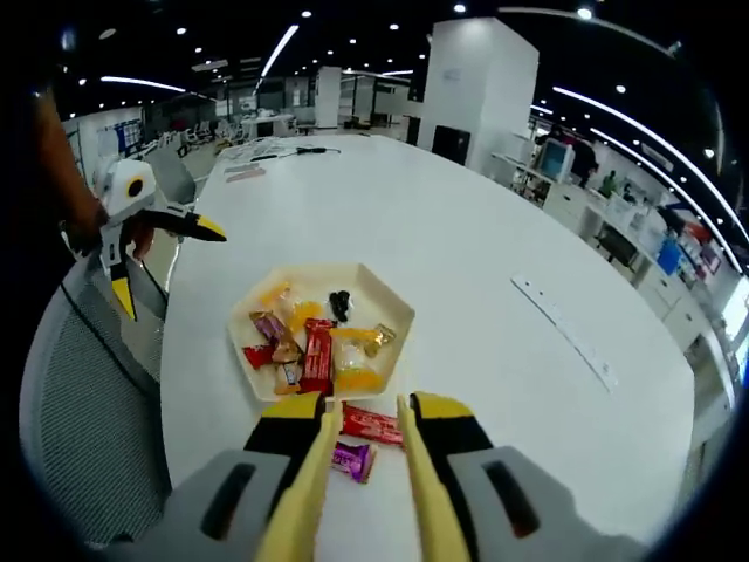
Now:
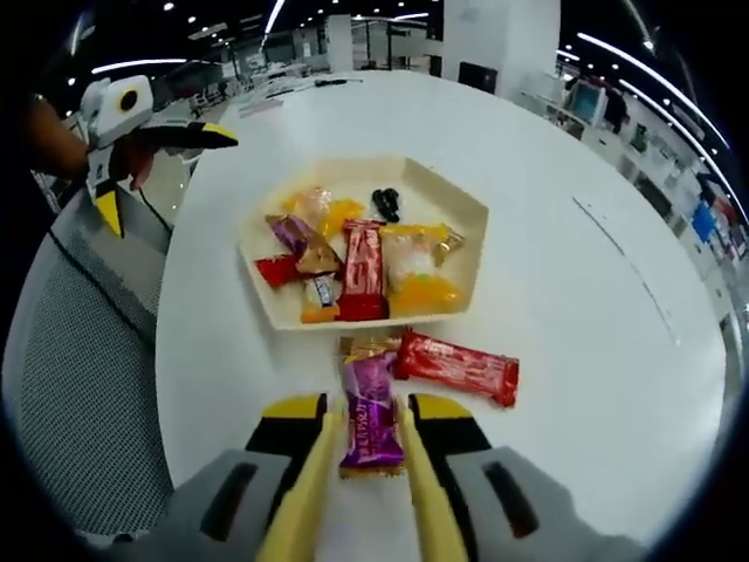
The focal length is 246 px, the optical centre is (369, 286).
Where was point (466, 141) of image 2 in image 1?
[420, 229]
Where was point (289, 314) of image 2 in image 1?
[266, 388]
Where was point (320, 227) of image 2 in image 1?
[288, 323]
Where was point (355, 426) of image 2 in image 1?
hidden
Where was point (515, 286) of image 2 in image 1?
[434, 369]
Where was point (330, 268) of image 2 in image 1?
[294, 358]
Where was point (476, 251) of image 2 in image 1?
[399, 348]
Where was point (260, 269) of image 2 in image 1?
[246, 355]
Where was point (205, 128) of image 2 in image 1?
[199, 222]
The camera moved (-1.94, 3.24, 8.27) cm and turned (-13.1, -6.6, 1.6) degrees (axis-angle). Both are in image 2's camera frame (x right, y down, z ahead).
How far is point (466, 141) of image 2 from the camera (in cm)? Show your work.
In image 1: (420, 229)
Lens distortion: too large to triangulate
Estimated depth ≈ 36.8 cm
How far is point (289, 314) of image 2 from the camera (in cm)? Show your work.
In image 1: (266, 388)
Lens distortion: too large to triangulate
Estimated depth ≈ 16.4 cm
